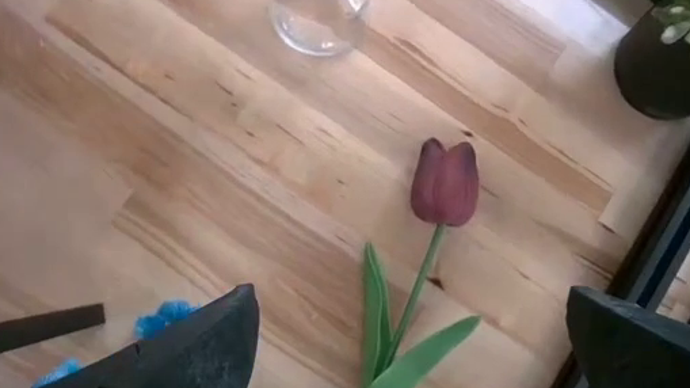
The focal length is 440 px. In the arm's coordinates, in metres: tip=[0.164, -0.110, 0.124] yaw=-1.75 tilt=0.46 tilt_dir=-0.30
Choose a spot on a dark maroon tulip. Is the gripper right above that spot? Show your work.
Dark maroon tulip: at (445, 190)
Spot straight below the gripper: (384, 284)
Gap right in the picture ≈ 0.030 m
Gap up in the picture ≈ 0.049 m
Picture right, in the arm's axes = (cos(yaw), sin(yaw)) = (cos(-1.75), sin(-1.75)) = (-0.178, -0.984)
Picture up, in the arm's axes = (-sin(yaw), cos(yaw)) = (0.984, -0.178)
Move = gap right * picture right + gap up * picture up = 0.030 * (-0.178, -0.984) + 0.049 * (0.984, -0.178) = (0.043, -0.038) m
New position = tip + move = (0.164, -0.110) + (0.043, -0.038) = (0.207, -0.148) m
Distance to move = sqrt(0.043^2 + (-0.038)^2) = 0.057 m
Lined up (within 0.02 m)? 0.057 >= 0.02, so no
